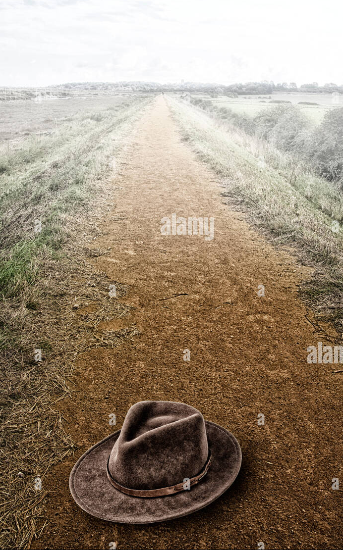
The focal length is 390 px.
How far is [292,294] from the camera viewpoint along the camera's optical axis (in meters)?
5.09

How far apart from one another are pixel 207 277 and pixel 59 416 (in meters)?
2.94

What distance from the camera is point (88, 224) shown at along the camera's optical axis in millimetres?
7398

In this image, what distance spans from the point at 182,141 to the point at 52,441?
53.0ft

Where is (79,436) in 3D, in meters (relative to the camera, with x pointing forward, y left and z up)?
(3.00, 0.69, -1.20)

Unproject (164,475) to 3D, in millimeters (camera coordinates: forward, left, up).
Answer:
(2325, 36, -1160)

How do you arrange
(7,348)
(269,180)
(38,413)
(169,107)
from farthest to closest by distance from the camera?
(169,107) → (269,180) → (7,348) → (38,413)

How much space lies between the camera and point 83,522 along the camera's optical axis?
2.39 meters

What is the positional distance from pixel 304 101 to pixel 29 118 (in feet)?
111

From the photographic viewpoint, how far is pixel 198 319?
4.55 meters

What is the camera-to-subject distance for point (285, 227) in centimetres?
722

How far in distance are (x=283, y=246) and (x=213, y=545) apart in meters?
5.13

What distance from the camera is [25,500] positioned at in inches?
99.8

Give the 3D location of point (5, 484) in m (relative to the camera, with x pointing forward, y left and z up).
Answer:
(2.63, 1.07, -1.35)

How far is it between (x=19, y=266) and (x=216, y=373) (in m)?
3.20

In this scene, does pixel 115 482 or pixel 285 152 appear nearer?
pixel 115 482

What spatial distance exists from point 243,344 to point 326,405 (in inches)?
41.0

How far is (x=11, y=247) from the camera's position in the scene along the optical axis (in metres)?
6.13

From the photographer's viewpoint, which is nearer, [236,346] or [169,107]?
[236,346]

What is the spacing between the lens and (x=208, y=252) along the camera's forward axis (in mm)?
6374

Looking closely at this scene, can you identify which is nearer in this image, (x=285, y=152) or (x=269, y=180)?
(x=269, y=180)

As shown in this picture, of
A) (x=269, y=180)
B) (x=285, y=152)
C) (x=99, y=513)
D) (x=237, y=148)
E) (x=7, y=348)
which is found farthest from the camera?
(x=285, y=152)

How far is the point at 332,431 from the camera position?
3035 mm
